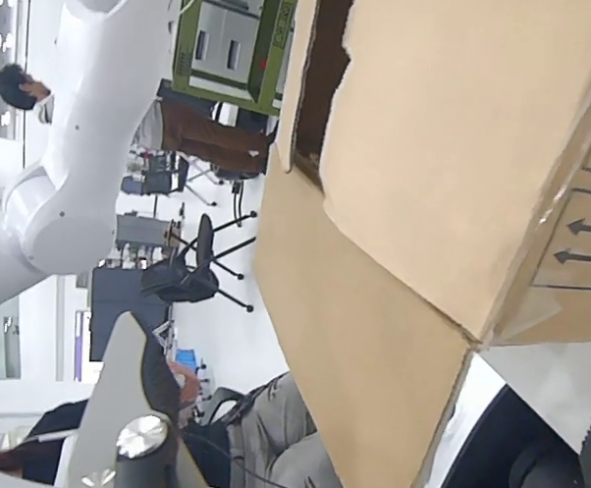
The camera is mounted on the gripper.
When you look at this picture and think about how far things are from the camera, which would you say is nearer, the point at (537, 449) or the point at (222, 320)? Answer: The point at (537, 449).
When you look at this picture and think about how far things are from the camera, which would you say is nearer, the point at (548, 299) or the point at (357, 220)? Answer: The point at (548, 299).
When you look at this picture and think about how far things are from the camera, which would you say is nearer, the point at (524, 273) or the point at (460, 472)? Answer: The point at (524, 273).
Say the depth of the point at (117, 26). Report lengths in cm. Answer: 48.3 cm.
